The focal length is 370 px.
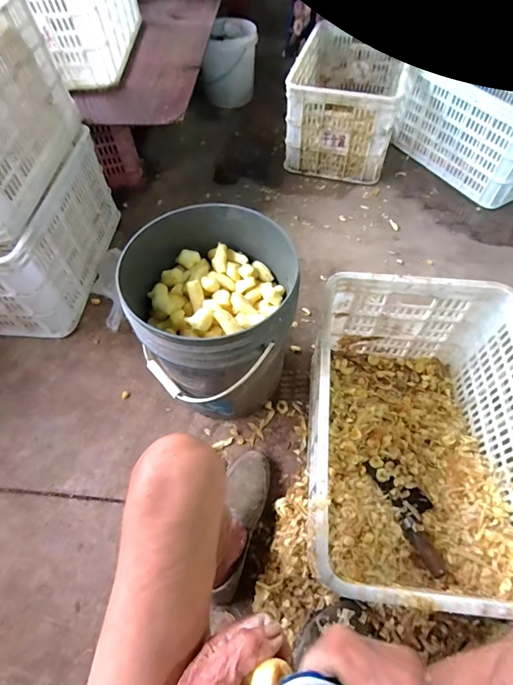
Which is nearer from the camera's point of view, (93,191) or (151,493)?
(151,493)

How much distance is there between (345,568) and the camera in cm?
63.1

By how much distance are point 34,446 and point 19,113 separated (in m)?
0.74

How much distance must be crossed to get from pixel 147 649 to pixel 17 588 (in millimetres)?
596

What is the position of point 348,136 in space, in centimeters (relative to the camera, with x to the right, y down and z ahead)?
(30.5, -68.1, 122.6)

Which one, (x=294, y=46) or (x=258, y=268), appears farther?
(x=294, y=46)

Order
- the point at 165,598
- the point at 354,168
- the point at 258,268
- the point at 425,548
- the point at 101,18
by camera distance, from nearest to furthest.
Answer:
the point at 165,598 < the point at 425,548 < the point at 258,268 < the point at 101,18 < the point at 354,168

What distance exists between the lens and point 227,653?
281 millimetres

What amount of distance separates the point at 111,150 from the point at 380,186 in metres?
0.94

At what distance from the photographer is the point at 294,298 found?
596 mm

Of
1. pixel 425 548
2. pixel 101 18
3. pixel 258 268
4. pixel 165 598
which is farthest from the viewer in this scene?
pixel 101 18

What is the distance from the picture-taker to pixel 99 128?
1147 millimetres

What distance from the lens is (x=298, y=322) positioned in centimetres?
99.8

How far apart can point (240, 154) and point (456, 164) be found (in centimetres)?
78.0

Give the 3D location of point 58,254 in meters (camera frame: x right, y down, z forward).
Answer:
(-0.495, -0.219, 0.923)

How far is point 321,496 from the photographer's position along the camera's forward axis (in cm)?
50.2

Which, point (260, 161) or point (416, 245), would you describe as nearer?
point (416, 245)

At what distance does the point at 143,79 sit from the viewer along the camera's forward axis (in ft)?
3.83

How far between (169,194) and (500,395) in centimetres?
115.3

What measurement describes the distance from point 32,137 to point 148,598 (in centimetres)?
99.2

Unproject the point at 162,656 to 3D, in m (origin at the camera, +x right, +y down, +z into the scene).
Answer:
(-0.074, 0.247, 0.291)

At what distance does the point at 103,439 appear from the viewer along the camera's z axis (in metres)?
0.84

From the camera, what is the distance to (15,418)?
87.0cm
